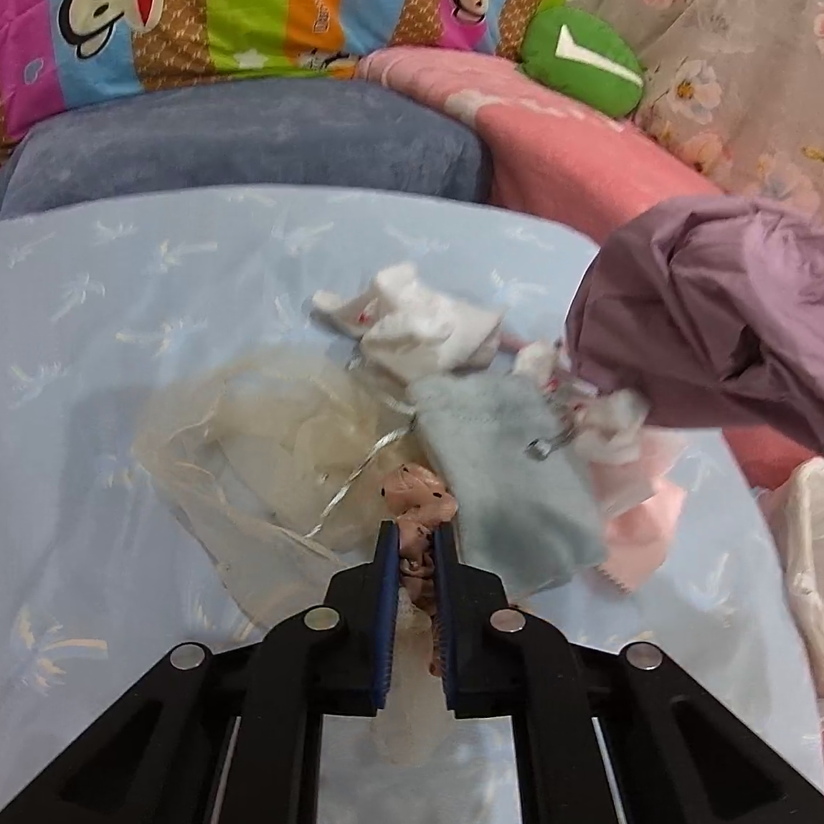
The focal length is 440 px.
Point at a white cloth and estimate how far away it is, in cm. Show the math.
Position in the image: (417, 320)
Endpoints: (380, 370), (426, 284)
Apparent span = √((426 − 380)² + (370 − 284)²) = 98 px
Actual span ≈ 4.6 cm
Distance from the camera = focal length × actual span ÷ apparent span = 440 × 4.6 ÷ 98 = 20.7 cm
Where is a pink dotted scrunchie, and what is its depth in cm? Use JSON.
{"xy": [417, 492], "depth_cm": 14.4}
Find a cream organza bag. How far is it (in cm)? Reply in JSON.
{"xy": [267, 442], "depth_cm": 19.3}
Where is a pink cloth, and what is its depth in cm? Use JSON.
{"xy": [640, 528], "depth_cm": 20.0}
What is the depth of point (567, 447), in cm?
16.9
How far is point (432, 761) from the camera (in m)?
0.13
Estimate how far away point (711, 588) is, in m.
0.21
